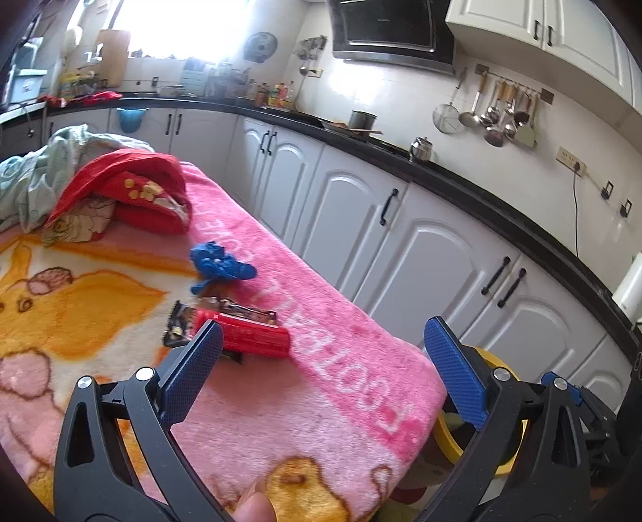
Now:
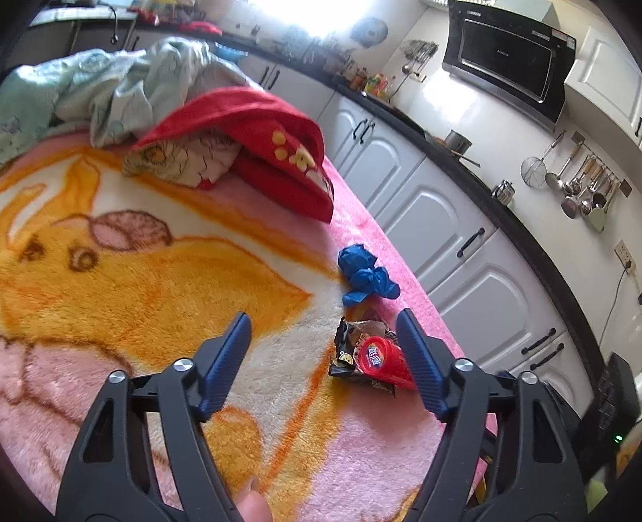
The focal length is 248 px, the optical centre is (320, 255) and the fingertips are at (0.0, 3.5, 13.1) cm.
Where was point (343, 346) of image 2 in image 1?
[176, 322]
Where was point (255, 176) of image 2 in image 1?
[129, 218]
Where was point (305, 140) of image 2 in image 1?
[160, 175]
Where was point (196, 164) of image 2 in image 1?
[86, 223]
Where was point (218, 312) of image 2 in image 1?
[98, 316]
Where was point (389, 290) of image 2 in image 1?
[241, 271]
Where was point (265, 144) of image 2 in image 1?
[122, 191]
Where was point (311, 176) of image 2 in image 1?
[158, 201]
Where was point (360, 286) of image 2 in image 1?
[209, 275]
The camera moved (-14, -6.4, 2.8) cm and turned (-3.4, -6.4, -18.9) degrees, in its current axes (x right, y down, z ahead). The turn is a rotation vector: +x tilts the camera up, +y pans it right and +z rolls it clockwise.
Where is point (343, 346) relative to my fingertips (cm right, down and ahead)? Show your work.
Match in image 1: (176, 322)
Lens distortion: too large to triangulate
Depth ≈ 18.3 cm
Right of the camera ≈ 1.7 cm
Down from the camera ≈ 7.1 cm
From the fingertips = (right, down, depth) - fingertips = (1.7, 7.1, 18.3) - (0.0, 3.5, 13.1) = (1.7, 3.6, 5.2) cm
Between the fingers? no
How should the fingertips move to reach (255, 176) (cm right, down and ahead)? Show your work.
Match in image 1: (129, 218)
Lens distortion: too large to triangulate
Depth ≈ 28.4 cm
Right of the camera ≈ -8.0 cm
Down from the camera ≈ -9.6 cm
From the fingertips = (right, down, depth) - fingertips = (-8.0, -9.6, 28.4) - (0.0, 3.5, 13.1) = (-8.0, -13.1, 15.3) cm
Between the fingers? no
